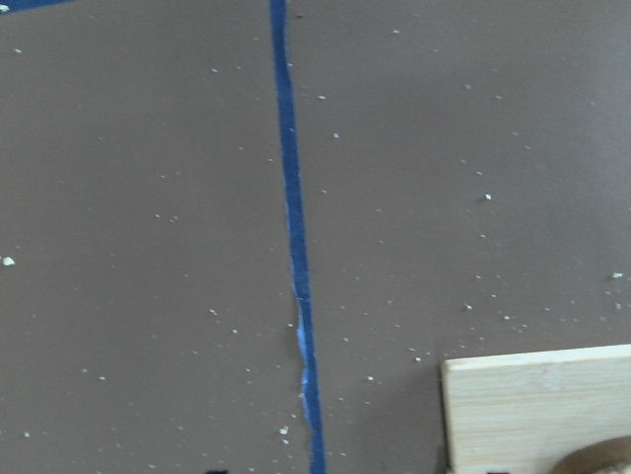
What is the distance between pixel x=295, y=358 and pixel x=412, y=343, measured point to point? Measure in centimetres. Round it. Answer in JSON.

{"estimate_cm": 7}

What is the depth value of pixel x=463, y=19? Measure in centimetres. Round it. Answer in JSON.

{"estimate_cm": 25}

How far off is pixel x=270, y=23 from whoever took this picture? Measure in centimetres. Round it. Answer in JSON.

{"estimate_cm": 26}

